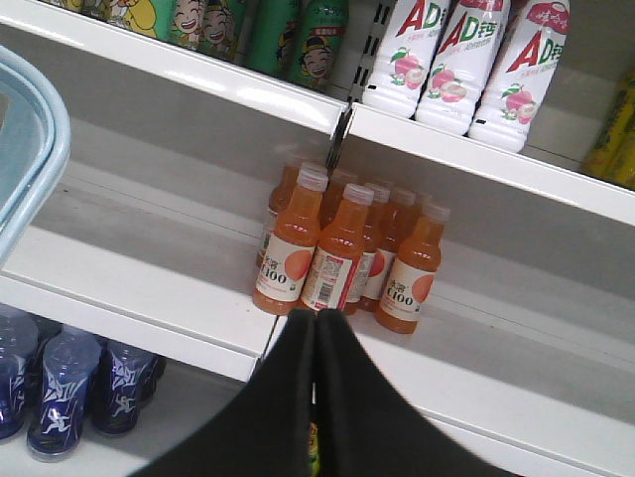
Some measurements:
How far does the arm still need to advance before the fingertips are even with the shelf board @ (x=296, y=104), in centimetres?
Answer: 38.6 cm ahead.
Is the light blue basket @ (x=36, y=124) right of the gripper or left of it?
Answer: left
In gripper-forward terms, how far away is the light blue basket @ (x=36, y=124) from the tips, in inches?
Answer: 6.8 in from the fingertips.
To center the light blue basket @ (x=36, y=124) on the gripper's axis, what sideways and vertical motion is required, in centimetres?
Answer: Shift 15.1 cm to the left and 2.4 cm up.
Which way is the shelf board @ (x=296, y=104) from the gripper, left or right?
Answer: Pretty sure it's left.
